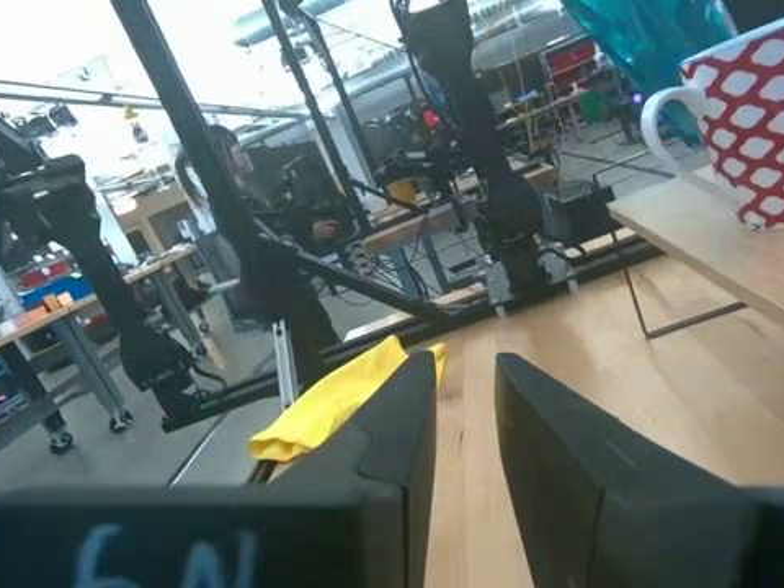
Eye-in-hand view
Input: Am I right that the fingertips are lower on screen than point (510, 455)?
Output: No.
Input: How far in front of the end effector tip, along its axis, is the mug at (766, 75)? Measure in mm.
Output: Around 196 mm.
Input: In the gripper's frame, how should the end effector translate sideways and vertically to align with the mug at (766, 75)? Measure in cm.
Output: 16.6 cm right and 6.5 cm up.
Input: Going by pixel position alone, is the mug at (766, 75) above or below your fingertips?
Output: Above.
